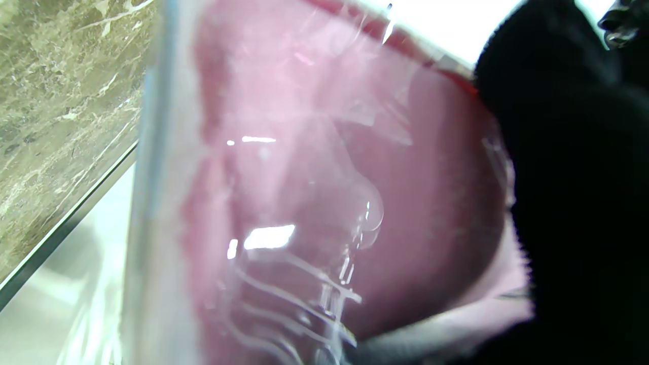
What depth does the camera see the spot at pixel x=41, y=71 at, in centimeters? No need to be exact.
Approximately 21 centimeters

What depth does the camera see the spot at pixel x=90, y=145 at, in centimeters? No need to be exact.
Approximately 35 centimeters

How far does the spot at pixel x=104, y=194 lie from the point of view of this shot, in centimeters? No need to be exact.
Approximately 52 centimeters

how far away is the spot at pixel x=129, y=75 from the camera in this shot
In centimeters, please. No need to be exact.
Approximately 33 centimeters

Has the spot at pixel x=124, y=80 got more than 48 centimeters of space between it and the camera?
No

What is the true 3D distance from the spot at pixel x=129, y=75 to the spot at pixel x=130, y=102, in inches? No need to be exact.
Approximately 2 inches

